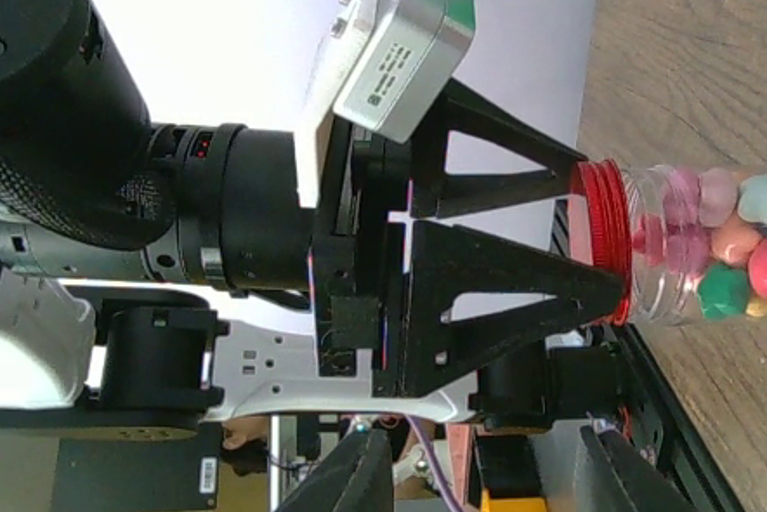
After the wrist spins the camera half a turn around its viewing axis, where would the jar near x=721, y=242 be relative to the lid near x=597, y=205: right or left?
left

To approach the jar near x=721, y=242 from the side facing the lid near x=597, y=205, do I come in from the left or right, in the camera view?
left

